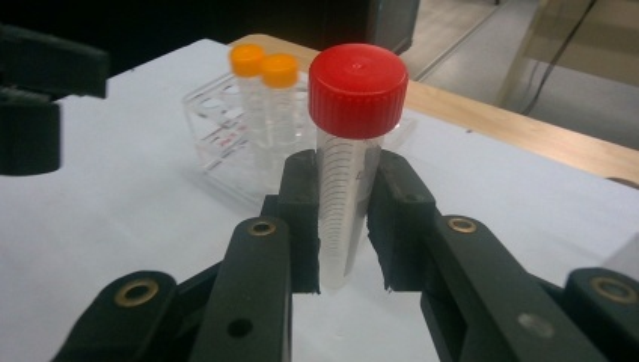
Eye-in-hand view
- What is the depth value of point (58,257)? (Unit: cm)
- 22.9 centimeters.
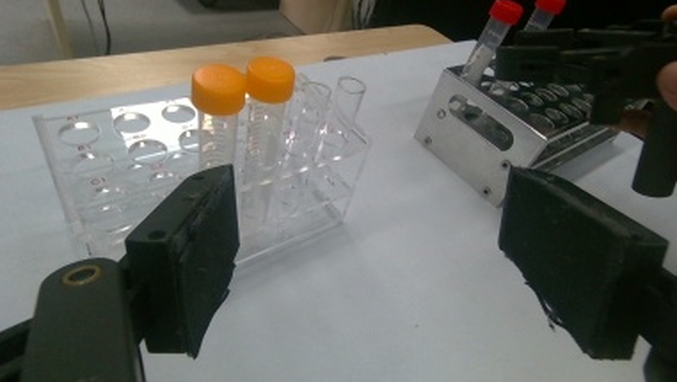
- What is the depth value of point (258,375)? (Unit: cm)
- 19.1 centimeters.
